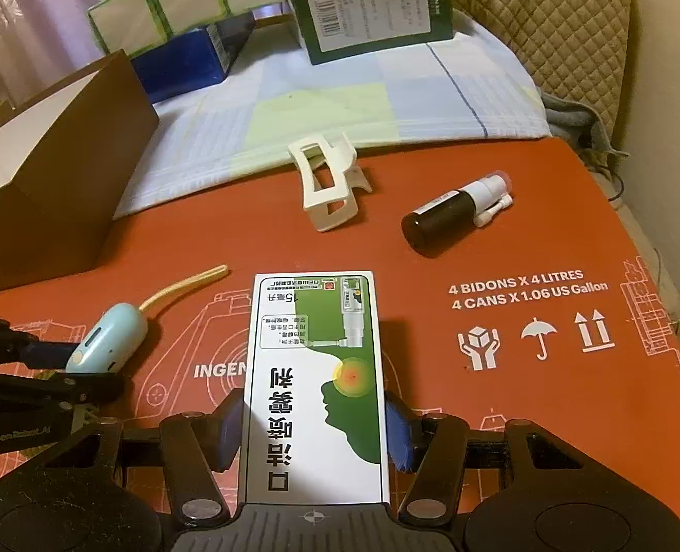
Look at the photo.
Need the closer of the spot at (444, 395) and the spot at (14, 154) to the camera. spot at (444, 395)
Need the closer of the spot at (504, 114) and the spot at (205, 60) to the camera. spot at (504, 114)
Need the closer of the spot at (369, 99) and the spot at (572, 81) to the camera. spot at (369, 99)
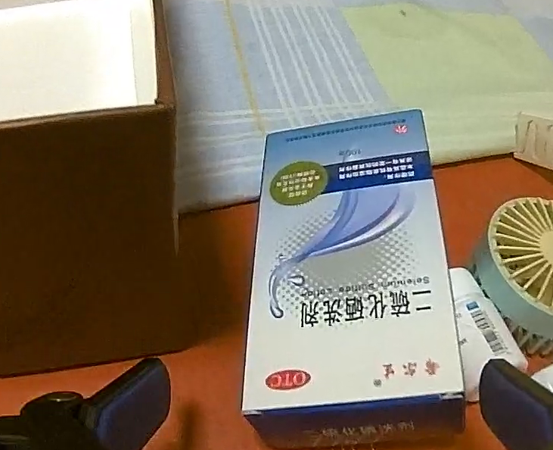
Need the closer of the spot at (339, 439) and the spot at (171, 32) to the camera. spot at (339, 439)
Need the closer of the spot at (13, 402) and the spot at (479, 132) to the camera. spot at (13, 402)
Need the closer of the spot at (523, 17) and the spot at (284, 376) to the camera. spot at (284, 376)
